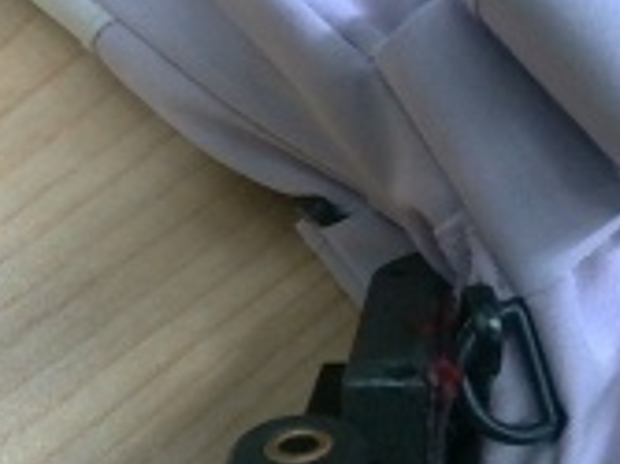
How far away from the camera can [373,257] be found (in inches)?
4.39

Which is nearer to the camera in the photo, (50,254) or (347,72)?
(347,72)

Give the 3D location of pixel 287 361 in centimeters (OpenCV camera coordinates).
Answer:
(-0.3, 2.0, 12.2)

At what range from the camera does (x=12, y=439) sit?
11.3cm

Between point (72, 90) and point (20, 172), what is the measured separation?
1.7cm

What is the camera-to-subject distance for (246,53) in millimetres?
107

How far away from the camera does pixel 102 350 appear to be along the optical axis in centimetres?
12.0

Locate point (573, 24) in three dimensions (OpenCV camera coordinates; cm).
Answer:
(2.3, -1.8, 6.9)

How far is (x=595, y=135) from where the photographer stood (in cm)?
7.2

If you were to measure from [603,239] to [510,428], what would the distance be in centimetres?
2.1

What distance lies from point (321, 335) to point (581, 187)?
0.190 ft

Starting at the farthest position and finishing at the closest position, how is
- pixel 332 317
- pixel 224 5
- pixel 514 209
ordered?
pixel 332 317 → pixel 224 5 → pixel 514 209

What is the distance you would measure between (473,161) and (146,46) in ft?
0.180

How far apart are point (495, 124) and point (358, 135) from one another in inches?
0.77

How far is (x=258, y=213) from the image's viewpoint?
133mm

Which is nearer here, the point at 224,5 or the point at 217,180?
the point at 224,5

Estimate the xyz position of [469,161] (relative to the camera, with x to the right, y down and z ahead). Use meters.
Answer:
(0.016, -0.007, 0.081)

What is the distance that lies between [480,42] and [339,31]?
0.062 feet

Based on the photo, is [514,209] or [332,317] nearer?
[514,209]

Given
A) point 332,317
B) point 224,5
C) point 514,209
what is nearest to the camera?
point 514,209

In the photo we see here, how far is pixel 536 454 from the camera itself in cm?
7.9

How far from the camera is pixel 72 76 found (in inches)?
5.58

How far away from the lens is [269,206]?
13.4 centimetres
